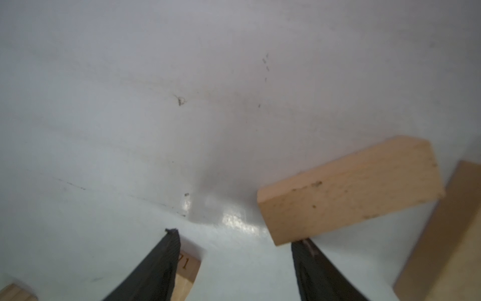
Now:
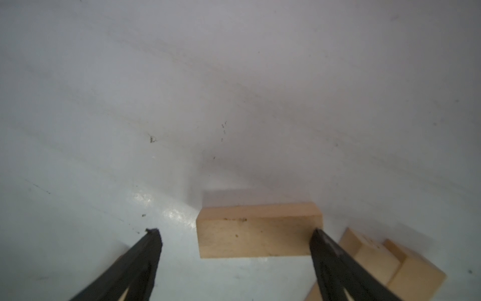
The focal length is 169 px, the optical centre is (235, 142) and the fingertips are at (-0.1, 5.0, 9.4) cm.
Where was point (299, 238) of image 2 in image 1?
[403, 183]
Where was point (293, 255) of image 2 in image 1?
[399, 208]
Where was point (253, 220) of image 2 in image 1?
[331, 180]
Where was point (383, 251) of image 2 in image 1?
out of view
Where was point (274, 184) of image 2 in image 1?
[346, 124]
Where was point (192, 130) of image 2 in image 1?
[226, 77]
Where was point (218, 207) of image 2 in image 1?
[277, 181]
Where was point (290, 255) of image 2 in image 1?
[396, 210]
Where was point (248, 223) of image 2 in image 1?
[325, 186]
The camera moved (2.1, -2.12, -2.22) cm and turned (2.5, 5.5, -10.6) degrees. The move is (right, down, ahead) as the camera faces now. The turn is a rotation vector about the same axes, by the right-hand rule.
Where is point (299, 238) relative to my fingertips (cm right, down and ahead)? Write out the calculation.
In image 1: (403, 183)
Lens distortion: small
Corrected for the turn = (403, 183) rotated by (-2.5, -5.5, 10.6) degrees = (366, 214)
Parallax in x = 366 - 299 = 67 px
Pixels from centre = 366 - 235 = 131 px
Depth = (focal length * move right - pixels from centre * move ahead) / parallax = (169 * 2.1 - 131 * (-2.22)) / 67 = (354.9 - (-290.82)) / 67 = 645.72 / 67 = 9.6 cm
Right of the camera ~ 3.7 cm
Down from the camera ~ 5.1 cm
From the fingertips = (right, down, depth) - fingertips = (3.7, 5.1, 9.6) - (-0.1, 5.0, 9.4) = (3.8, 0.1, 0.2) cm
Is that point where the fingertips would close? maybe
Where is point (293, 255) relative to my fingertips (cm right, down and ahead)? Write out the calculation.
In image 1: (399, 208)
Lens distortion: small
Corrected for the turn = (399, 208) rotated by (-2.5, -5.5, 10.6) degrees = (359, 237)
Parallax in x = 359 - 293 = 66 px
Pixels from centre = 359 - 235 = 124 px
Depth = (focal length * move right - pixels from centre * move ahead) / parallax = (169 * 2.1 - 124 * (-2.22)) / 66 = (354.9 - (-275.28)) / 66 = 630.18 / 66 = 9.5 cm
Right of the camera ~ 3.3 cm
Down from the camera ~ 6.0 cm
From the fingertips = (right, down, depth) - fingertips = (3.3, 6.0, 9.5) - (-0.1, 5.0, 9.4) = (3.4, 1.0, 0.1) cm
Is that point where the fingertips would close? maybe
